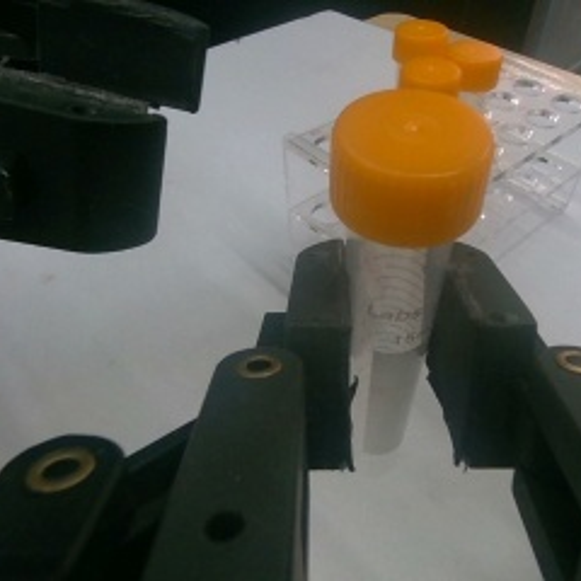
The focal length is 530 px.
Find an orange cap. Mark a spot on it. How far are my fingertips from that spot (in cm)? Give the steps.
Where the fingertips would meet: at (391, 330), depth ≈ 11.2 cm
Orange cap: at (412, 139), depth ≈ 5.9 cm
Forward = object depth - fingertip depth = 5.9 - 11.2 = -5.3 cm
Right of the fingertips ≈ -0.2 cm
Down from the fingertips ≈ -2.5 cm
Total distance = √(forward² + right² + down²) = √((-5.3)² + (-0.2)² + (-2.5)²) = 5.9 cm
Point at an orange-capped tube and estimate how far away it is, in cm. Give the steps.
Position in the image: (420, 35)
Opposite edges: (395, 41), (449, 41)
Apparent size = 449 - 395 = 54 px
True size ≈ 2.0 cm
Distance = focal length × true size / apparent size = 530 × 2.0 / 54 = 19.6 cm
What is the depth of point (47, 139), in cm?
7.1
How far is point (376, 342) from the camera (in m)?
0.087
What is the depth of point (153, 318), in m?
0.252
